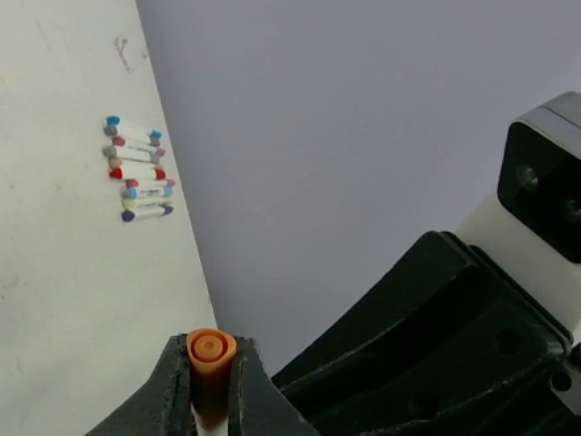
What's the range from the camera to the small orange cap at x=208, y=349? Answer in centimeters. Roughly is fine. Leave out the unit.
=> 12
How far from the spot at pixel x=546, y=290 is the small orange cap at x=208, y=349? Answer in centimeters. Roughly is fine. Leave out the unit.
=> 12
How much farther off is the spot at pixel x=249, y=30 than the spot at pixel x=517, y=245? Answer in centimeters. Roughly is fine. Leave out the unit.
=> 57
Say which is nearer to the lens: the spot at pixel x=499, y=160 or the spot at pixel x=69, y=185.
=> spot at pixel x=69, y=185
